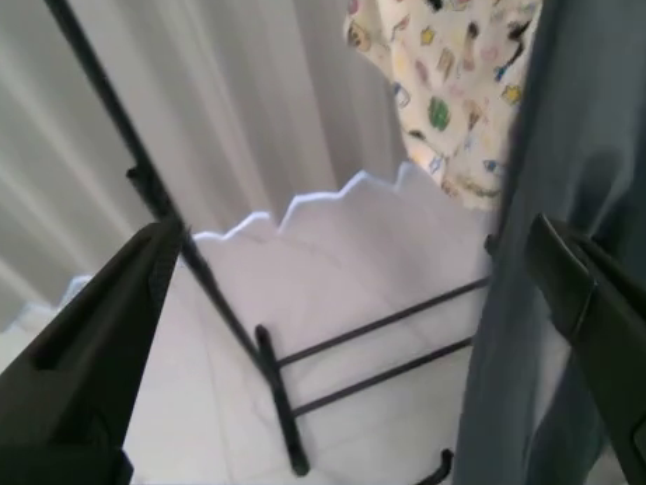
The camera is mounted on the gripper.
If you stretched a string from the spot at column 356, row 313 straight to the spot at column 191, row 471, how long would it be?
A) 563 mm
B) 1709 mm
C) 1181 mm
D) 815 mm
A) 563 mm
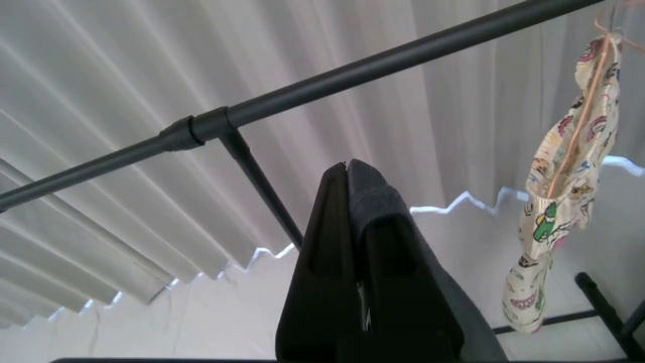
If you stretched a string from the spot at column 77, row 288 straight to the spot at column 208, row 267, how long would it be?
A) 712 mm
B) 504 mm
A) 712 mm
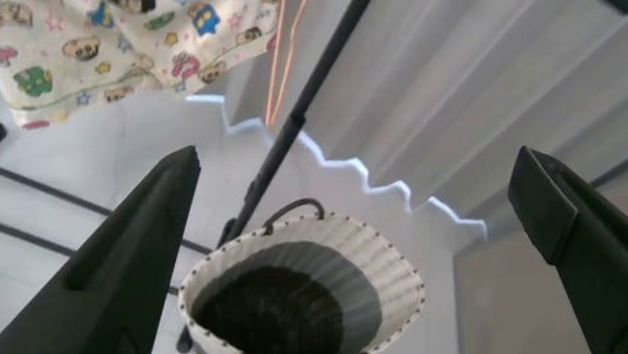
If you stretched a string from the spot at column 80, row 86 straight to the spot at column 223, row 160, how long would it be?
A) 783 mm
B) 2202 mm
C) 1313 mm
A) 783 mm
